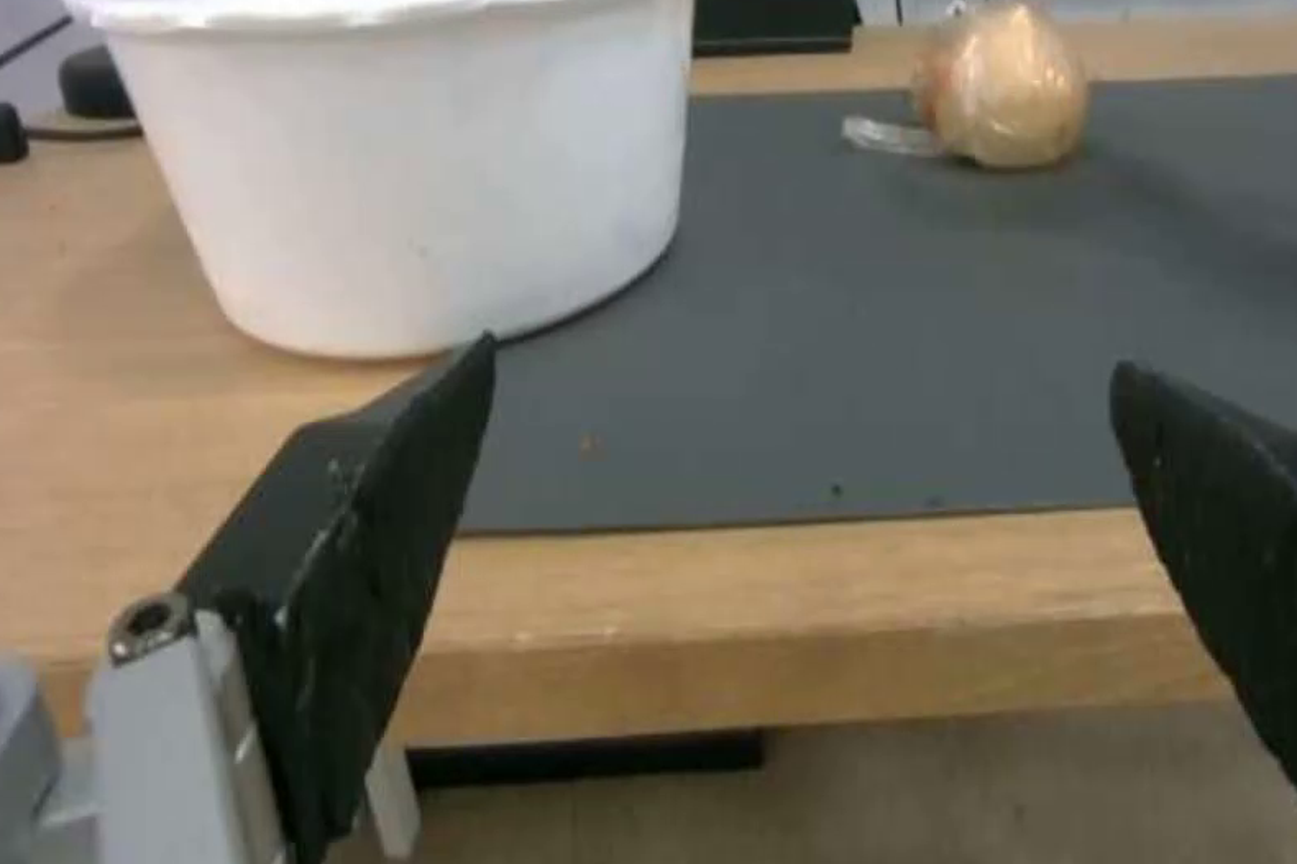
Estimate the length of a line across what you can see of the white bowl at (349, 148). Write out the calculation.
Actual size ~ 17.8 cm
Endpoints: (163, 169), (685, 112)
Apparent size = sqrt((685 - 163)**2 + (169 - 112)**2) = 525 px
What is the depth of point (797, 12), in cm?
65.9
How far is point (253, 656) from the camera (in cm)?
7.5
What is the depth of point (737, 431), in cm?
23.7
